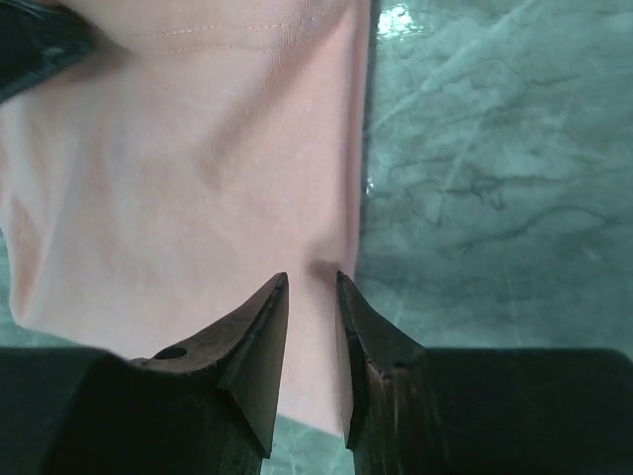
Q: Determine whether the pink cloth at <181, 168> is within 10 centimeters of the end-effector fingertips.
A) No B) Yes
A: B)
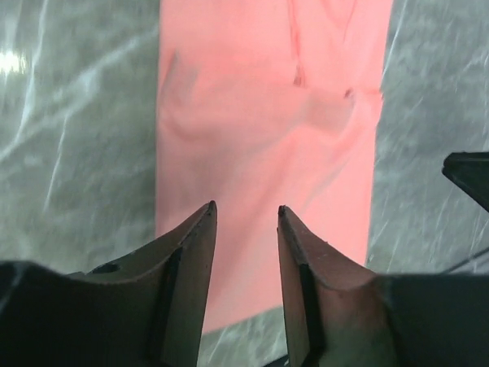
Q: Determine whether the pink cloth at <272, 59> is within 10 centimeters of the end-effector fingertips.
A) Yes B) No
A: B)
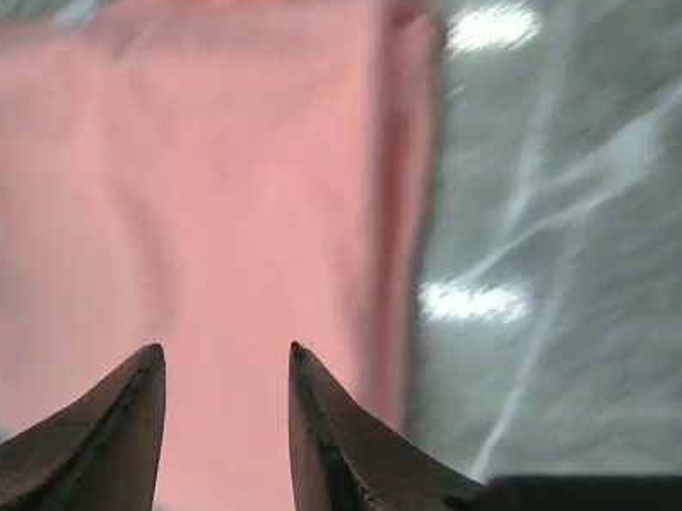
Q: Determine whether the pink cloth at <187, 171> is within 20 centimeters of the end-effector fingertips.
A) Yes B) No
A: A)
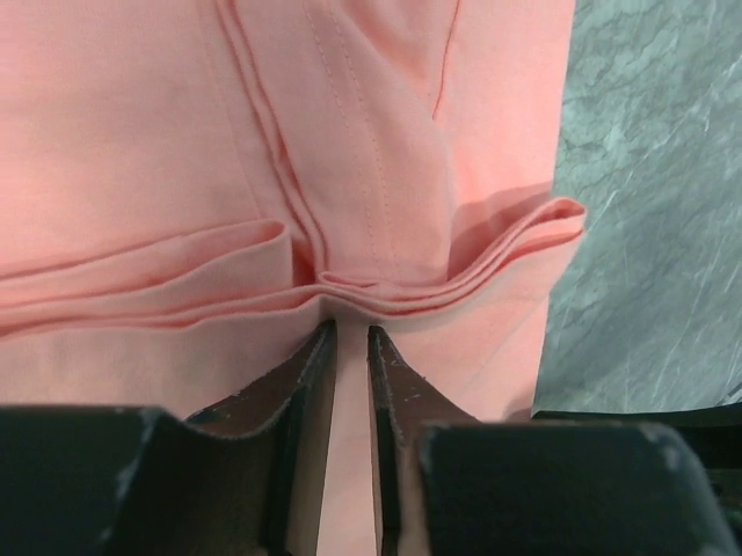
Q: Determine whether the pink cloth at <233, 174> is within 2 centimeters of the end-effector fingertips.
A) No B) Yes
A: A)
